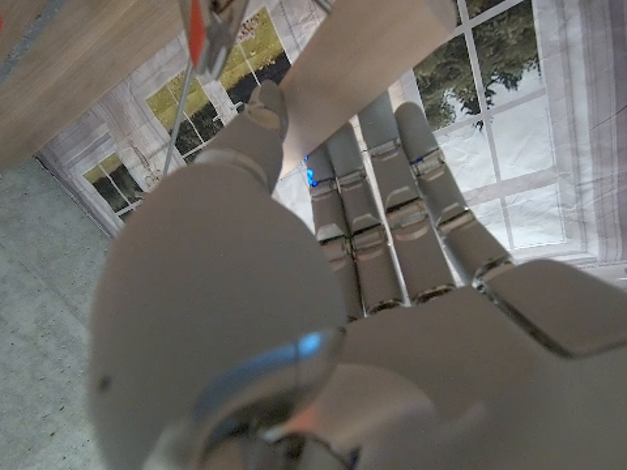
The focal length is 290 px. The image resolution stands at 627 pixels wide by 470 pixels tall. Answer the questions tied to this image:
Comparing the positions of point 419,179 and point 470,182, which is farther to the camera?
point 470,182

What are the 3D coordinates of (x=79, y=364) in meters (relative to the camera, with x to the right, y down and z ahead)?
(-0.693, 0.357, 0.900)

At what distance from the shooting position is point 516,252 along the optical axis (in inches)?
21.65

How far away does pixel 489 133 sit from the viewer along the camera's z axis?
1.550 ft

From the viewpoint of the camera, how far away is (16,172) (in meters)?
0.88

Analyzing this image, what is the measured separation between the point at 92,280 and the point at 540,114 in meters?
1.24

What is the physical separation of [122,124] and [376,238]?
80.6cm

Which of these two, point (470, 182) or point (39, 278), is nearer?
point (470, 182)

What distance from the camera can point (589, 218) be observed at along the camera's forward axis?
0.48m

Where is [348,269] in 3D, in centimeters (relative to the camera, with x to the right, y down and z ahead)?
(1.5, 1.4, 12.4)

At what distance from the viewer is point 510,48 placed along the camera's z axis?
41.6 centimetres

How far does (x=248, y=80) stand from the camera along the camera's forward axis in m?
0.57

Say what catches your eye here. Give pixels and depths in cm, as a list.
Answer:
- stick (337, 65): 10.3 cm

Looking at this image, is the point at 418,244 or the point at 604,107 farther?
the point at 604,107

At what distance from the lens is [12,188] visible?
0.87 meters

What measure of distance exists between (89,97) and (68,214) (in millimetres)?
472

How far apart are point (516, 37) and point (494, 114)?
9.6 centimetres

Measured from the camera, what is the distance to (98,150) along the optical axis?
2.617 ft
